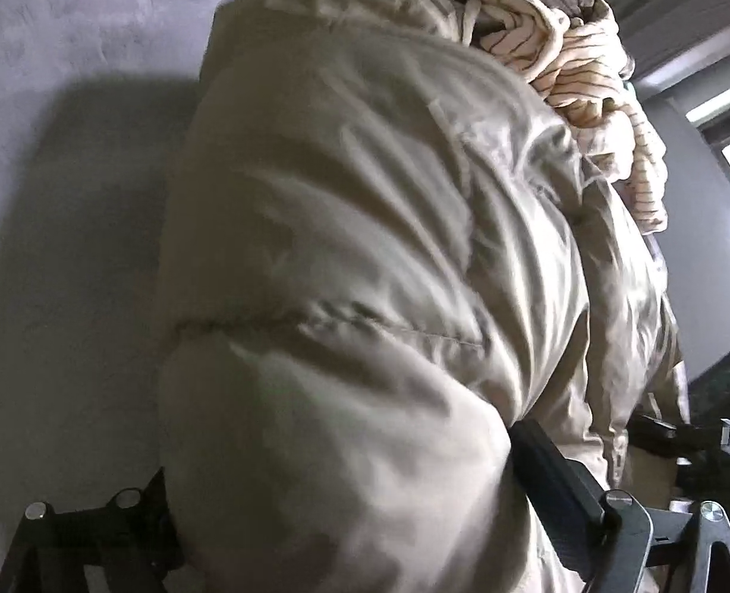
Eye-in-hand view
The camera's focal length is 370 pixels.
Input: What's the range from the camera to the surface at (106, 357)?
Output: 10.8 centimetres from the camera.
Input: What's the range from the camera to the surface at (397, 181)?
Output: 7.4 centimetres from the camera.
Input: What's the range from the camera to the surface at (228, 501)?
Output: 5.6 centimetres from the camera.
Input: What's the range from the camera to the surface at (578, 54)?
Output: 33.2 centimetres from the camera.
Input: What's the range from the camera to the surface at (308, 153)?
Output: 7.0 centimetres from the camera.
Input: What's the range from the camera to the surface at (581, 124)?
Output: 42.0 centimetres from the camera.
